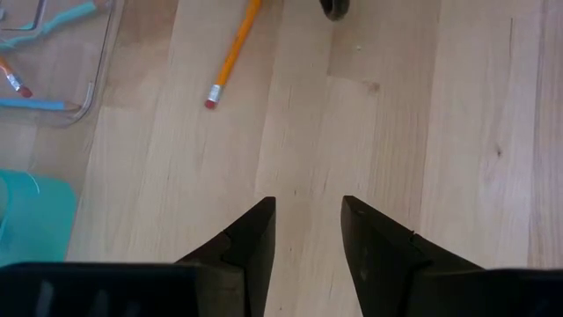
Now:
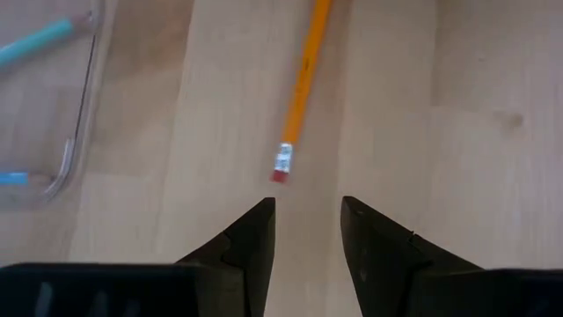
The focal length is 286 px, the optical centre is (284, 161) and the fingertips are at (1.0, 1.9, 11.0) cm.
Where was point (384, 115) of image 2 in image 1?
[298, 79]
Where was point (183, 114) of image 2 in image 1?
[169, 73]
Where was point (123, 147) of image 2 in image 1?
[128, 91]
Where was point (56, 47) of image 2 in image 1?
[82, 20]
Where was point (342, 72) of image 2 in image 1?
[274, 51]
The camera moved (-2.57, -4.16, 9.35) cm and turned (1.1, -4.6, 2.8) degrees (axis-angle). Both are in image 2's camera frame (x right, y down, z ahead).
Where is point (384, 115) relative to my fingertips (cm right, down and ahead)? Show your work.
In image 1: (298, 79)
Lens distortion: small
Corrected for the turn = (298, 79) rotated by (-1.1, 4.6, -2.8) degrees = (317, 83)
Disparity in x = 317 - 384 = -67 px
Pixels from centre = 317 - 284 = 33 px
Depth = (focal length * move right - pixels from centre * move ahead) / disparity = (286 * (-2.57) - 33 * 9.35) / (-67) = (-735.02 - 308.55) / (-67) = -1043.57 / (-67) = 15.6 cm
Right of the camera = (x - centre x) * depth / focal length = (384 - 284) * 15.6 / 286 = 5.5 cm
Down from the camera = (y - centre y) * depth / focal length = (115 - 161) * 15.6 / 286 = -2.5 cm
Offset = (right, down, depth) - fingertips = (5.5, -2.5, 15.6) - (1.0, 1.9, 11.0) = (4.5, -4.4, 4.6) cm
Between the fingers? no
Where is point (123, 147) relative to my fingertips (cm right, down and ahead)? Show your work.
In image 1: (128, 91)
Lens distortion: small
Corrected for the turn = (128, 91) rotated by (-1.1, 4.6, -2.8) degrees = (154, 106)
Disparity in y = 106 - 147 = -41 px
Pixels from centre = 106 - 161 = -55 px
Depth = (focal length * move down - pixels from centre * move ahead) / disparity = (286 * (-4.16) - (-55) * 9.35) / (-41) = (-1189.76 - (-514.25)) / (-41) = -675.51 / (-41) = 16.5 cm
Right of the camera = (x - centre x) * depth / focal length = (123 - 284) * 16.5 / 286 = -9.3 cm
Down from the camera = (y - centre y) * depth / focal length = (147 - 161) * 16.5 / 286 = -0.8 cm
Offset = (right, down, depth) - fingertips = (-9.3, -0.8, 16.5) - (1.0, 1.9, 11.0) = (-10.3, -2.7, 5.5) cm
Between the fingers? no
